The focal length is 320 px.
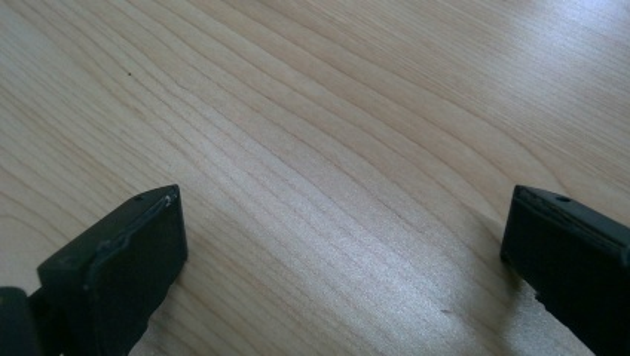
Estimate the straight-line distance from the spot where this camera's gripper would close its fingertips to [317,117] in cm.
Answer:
3.2

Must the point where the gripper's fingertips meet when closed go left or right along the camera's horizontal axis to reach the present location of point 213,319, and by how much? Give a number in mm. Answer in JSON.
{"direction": "left", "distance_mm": 37}

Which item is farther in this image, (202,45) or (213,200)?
(202,45)

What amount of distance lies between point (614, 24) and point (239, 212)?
177 mm

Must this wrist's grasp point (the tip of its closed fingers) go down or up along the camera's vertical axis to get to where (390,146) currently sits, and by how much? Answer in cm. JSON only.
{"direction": "up", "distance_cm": 2.0}

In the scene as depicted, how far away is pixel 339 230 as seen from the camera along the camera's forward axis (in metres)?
0.100

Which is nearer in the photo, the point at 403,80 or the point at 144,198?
the point at 144,198

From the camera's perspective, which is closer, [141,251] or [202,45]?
[141,251]

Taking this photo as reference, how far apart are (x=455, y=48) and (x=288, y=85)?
0.237 ft

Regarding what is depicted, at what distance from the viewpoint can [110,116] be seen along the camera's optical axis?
120mm

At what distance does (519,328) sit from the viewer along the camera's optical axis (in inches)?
3.46

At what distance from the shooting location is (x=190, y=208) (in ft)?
0.340

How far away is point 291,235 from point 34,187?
3.48 inches

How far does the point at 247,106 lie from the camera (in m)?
0.122

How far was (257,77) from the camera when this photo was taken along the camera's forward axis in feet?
0.419

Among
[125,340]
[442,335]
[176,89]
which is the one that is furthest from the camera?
[176,89]

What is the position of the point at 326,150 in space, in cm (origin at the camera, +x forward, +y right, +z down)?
(11.3, 0.4, -1.0)

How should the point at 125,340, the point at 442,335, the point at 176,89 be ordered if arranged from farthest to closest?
the point at 176,89, the point at 442,335, the point at 125,340

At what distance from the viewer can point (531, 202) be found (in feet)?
0.246

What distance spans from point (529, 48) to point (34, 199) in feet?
0.640

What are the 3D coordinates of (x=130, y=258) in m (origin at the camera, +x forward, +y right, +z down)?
(0.061, -0.035, 0.015)

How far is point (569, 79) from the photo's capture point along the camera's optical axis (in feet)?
0.416

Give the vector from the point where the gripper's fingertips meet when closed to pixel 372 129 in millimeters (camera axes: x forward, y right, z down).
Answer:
(4, 12, -26)

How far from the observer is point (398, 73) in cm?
12.8

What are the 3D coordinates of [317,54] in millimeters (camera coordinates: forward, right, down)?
(133, 2, -52)

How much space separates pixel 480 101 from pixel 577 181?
0.042m

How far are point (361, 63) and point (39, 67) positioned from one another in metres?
0.132
